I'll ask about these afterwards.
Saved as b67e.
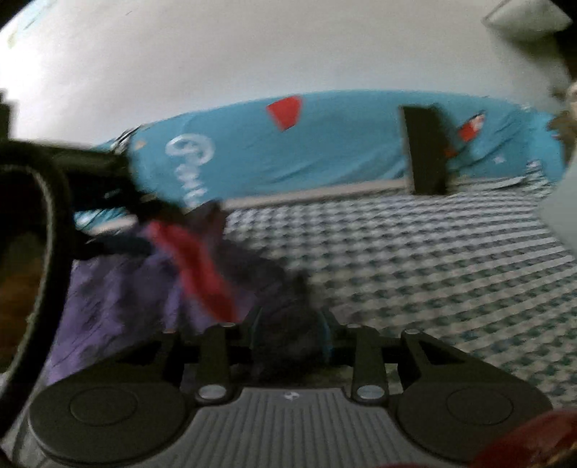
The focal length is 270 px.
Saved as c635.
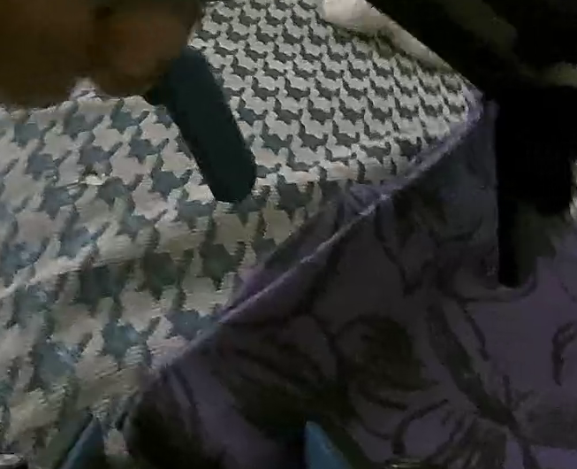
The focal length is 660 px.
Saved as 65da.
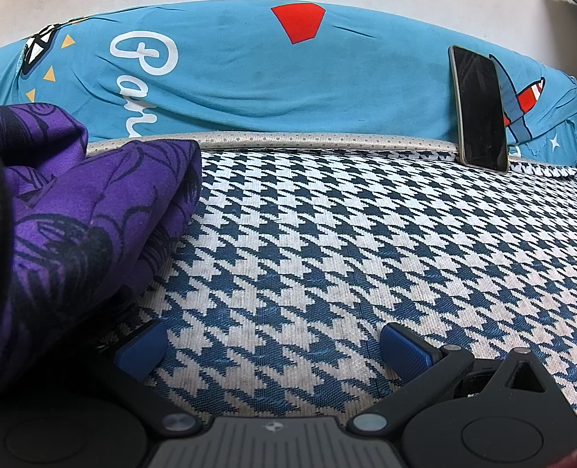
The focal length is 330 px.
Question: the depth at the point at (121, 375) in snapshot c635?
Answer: 171 millimetres

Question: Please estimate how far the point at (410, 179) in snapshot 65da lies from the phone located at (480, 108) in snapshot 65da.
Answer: 174 millimetres

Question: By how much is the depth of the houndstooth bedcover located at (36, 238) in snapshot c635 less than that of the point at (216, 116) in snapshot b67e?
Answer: 219 millimetres

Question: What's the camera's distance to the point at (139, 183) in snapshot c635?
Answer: 241 millimetres

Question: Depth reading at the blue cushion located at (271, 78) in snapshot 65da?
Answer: 325 millimetres

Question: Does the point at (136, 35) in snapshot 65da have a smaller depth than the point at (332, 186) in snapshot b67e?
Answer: yes

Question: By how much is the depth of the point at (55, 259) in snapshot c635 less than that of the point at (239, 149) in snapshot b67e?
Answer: 236 millimetres

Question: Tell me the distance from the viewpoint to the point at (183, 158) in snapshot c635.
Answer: 263 millimetres

